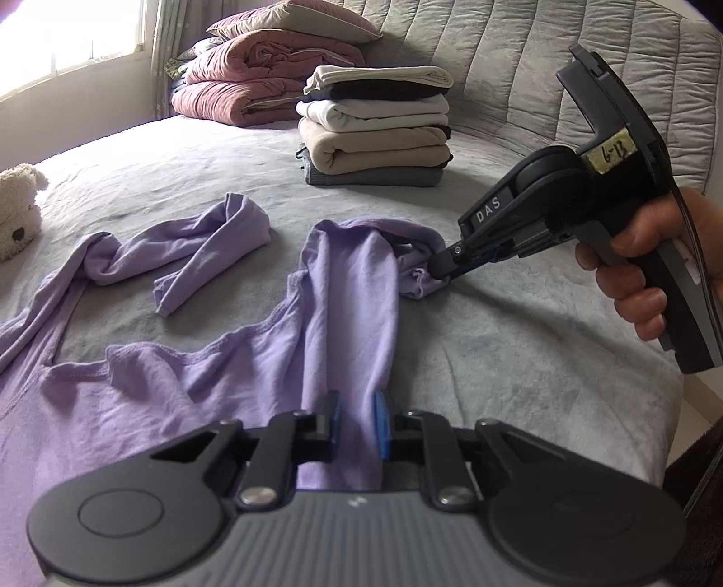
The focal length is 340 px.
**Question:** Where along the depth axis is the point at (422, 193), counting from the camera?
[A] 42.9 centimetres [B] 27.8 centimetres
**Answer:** A

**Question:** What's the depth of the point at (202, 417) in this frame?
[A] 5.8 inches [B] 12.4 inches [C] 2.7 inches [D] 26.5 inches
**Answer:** A

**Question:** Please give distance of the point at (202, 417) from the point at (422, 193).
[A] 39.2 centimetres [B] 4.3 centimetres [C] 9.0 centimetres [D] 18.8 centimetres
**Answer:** A

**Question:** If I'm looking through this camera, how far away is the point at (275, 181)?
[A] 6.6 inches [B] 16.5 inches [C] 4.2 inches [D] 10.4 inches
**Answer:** B

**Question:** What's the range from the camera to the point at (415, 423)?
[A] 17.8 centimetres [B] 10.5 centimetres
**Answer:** B

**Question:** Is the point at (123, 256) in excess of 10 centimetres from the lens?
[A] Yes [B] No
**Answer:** A

